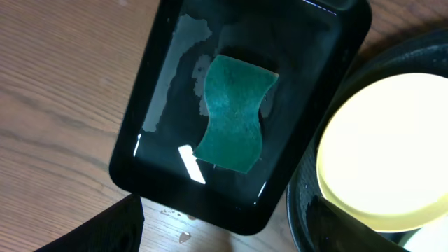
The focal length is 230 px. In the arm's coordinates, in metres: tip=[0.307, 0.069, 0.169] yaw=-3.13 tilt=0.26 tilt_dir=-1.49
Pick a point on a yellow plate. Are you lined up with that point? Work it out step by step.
Yellow plate: pixel (383, 150)
Going straight down, the gripper lands at: (227, 130)
Gap right in the picture ≈ 0.186 m
Gap up in the picture ≈ -0.027 m
Picture right, in the arm's axes = (cos(yaw), sin(yaw)) = (cos(-3.13), sin(-3.13)) = (-1.000, -0.012)
Picture up, in the arm's axes = (-sin(yaw), cos(yaw)) = (0.012, -1.000)
Move = gap right × picture right + gap up × picture up = 0.186 × (-1.000, -0.012) + (-0.027) × (0.012, -1.000) = (-0.186, 0.025) m
New position = tip + move = (0.307, 0.069) + (-0.186, 0.025) = (0.121, 0.094) m
Length of the move = √((-0.186)² + 0.025²) = 0.188 m
Lined up (within 0.02 m)? 0.188 ≥ 0.02, so no
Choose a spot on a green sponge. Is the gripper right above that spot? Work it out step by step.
Green sponge: pixel (239, 81)
Going straight down, the gripper lands at: (227, 130)
Gap right in the picture ≈ 0.012 m
Gap up in the picture ≈ 0.051 m
Picture right, in the arm's axes = (cos(yaw), sin(yaw)) = (cos(-3.13), sin(-3.13)) = (-1.000, -0.012)
Picture up, in the arm's axes = (-sin(yaw), cos(yaw)) = (0.012, -1.000)
Move = gap right × picture right + gap up × picture up = 0.012 × (-1.000, -0.012) + 0.051 × (0.012, -1.000) = (-0.011, -0.051) m
New position = tip + move = (0.307, 0.069) + (-0.011, -0.051) = (0.296, 0.018) m
Length of the move = √((-0.011)² + (-0.051)²) = 0.052 m
Lined up (within 0.02 m)? 0.052 ≥ 0.02, so no
